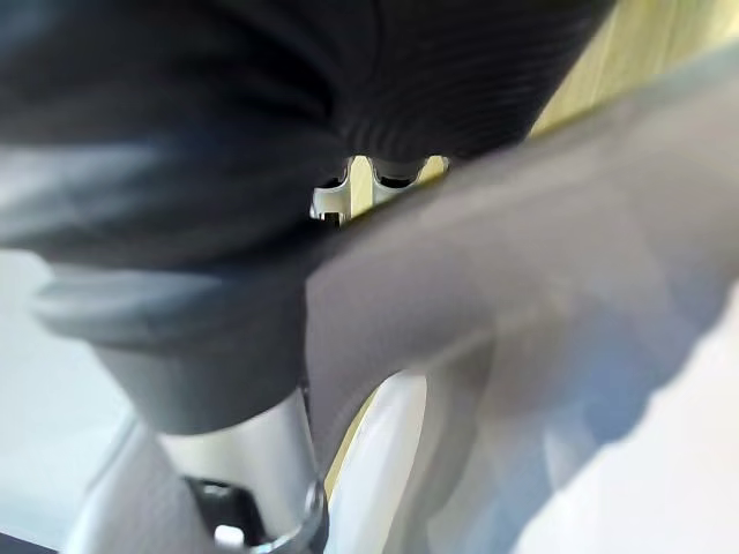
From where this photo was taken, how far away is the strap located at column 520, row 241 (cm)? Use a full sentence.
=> Relative to the camera, the strap located at column 520, row 241 sits at a depth of 9 cm.
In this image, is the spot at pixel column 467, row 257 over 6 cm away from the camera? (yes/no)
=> Yes
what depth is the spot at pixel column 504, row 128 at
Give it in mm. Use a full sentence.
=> The depth of the spot at pixel column 504, row 128 is 73 mm.
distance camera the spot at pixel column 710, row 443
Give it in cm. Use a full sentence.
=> Looking through the camera, the spot at pixel column 710, row 443 is about 10 cm away.
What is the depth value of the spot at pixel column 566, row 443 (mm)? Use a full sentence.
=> Relative to the camera, the spot at pixel column 566, row 443 sits at a depth of 114 mm.
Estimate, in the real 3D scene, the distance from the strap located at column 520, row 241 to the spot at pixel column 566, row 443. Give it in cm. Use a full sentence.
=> The distance separating the strap located at column 520, row 241 and the spot at pixel column 566, row 443 is roughly 7 cm.
